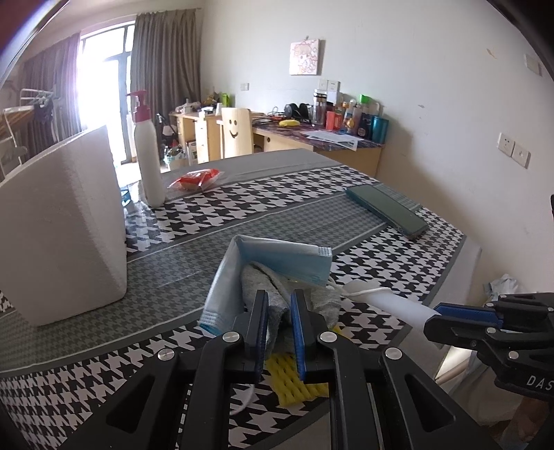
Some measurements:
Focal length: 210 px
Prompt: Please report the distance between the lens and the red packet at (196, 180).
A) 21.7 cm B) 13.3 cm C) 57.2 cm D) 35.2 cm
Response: D)

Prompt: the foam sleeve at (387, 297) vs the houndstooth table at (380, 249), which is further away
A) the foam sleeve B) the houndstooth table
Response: B)

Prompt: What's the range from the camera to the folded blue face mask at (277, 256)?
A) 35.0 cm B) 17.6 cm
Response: B)

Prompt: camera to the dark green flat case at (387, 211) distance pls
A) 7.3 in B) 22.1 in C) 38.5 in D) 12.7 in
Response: D)

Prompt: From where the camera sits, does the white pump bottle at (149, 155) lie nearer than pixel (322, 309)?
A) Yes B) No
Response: B)

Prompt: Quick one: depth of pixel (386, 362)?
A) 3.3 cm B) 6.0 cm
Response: B)

